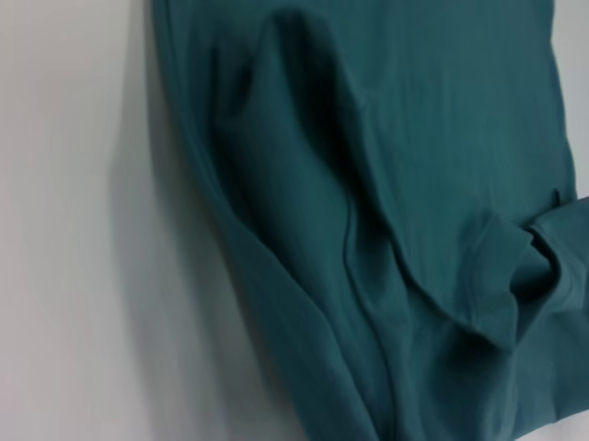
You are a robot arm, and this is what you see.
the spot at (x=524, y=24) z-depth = 21.6 in
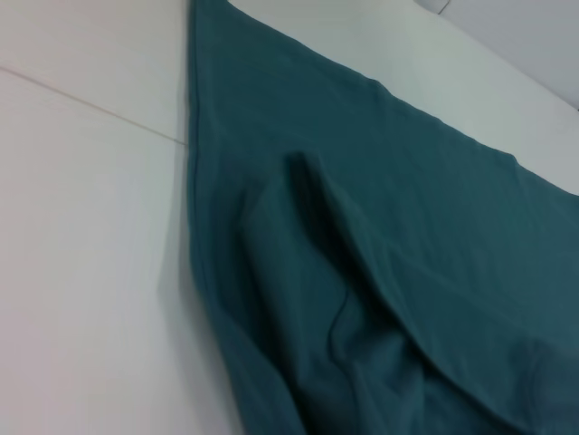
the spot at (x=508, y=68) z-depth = 37.0 in
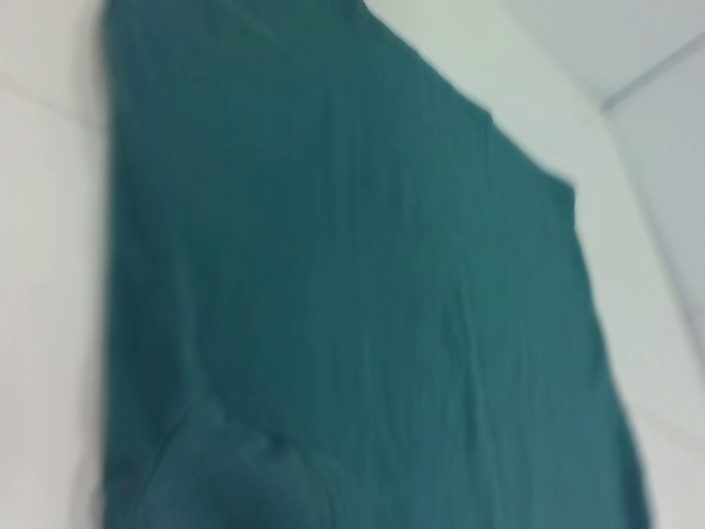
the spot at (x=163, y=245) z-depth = 11.8 in
